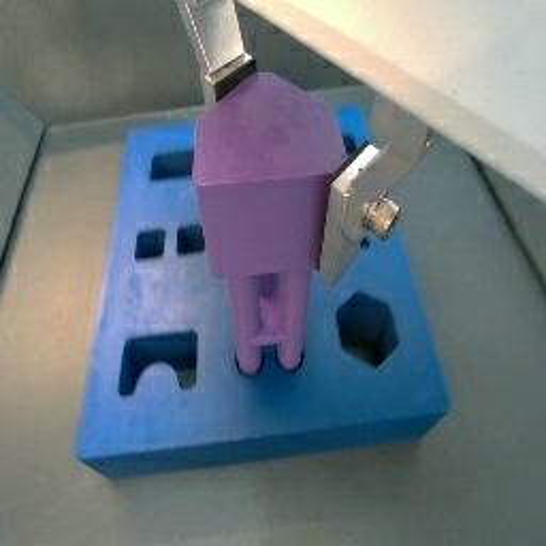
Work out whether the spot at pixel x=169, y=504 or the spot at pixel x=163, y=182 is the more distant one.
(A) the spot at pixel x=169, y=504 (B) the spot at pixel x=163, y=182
B
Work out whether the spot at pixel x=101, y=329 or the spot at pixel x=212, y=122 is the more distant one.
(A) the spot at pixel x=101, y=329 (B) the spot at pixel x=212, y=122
A
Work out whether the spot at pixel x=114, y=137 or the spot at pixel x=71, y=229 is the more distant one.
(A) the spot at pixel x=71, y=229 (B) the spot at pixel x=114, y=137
B
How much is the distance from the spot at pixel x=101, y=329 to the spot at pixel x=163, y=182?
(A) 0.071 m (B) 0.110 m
B
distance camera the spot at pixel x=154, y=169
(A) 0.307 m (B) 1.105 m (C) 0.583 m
A
